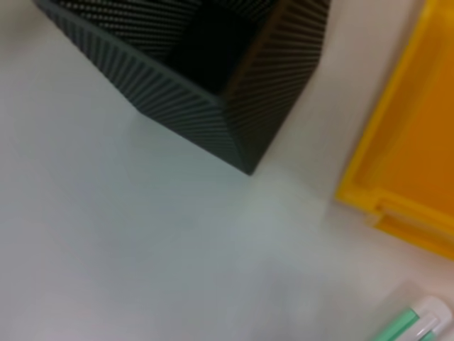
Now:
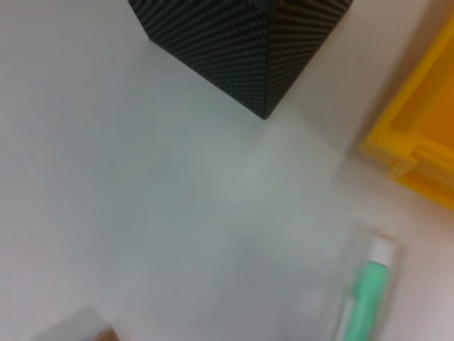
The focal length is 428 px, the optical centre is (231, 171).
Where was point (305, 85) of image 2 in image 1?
[285, 139]
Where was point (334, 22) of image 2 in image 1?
[305, 81]
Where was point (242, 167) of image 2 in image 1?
[233, 222]
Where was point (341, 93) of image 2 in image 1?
[319, 144]
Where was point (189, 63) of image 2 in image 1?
[176, 130]
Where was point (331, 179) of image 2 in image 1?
[318, 226]
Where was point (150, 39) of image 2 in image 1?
[138, 111]
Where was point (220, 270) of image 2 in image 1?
[221, 324]
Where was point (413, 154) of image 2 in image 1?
[378, 206]
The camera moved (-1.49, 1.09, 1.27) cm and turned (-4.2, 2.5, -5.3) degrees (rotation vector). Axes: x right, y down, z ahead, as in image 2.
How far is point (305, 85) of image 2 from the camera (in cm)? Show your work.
Same point in image 1: (285, 139)
Lens distortion: small
With the camera's turn undone = (285, 139) rotated by (4.2, -2.5, 5.3) degrees = (271, 112)
Shift in x = 271 − 305 = -34 px
Pixels from centre = 271 − 231 = 40 px
Depth = (focal length × move right − pixels from centre × move ahead) ÷ shift = (428 × (-1.49) − 40 × 1.27) ÷ (-34) = (-637.72 − 50.8) ÷ (-34) = -688.52 ÷ (-34) = 20.3 cm
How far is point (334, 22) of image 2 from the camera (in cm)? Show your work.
Same point in image 1: (305, 81)
Lens distortion: small
With the camera's turn undone = (305, 81) rotated by (4.2, -2.5, 5.3) degrees = (297, 55)
Shift in x = 297 − 334 = -37 px
Pixels from centre = 297 − 231 = 66 px
Depth = (focal length × move right − pixels from centre × move ahead) ÷ shift = (428 × (-1.49) − 66 × 1.27) ÷ (-37) = (-637.72 − 83.82) ÷ (-37) = -721.54 ÷ (-37) = 19.5 cm
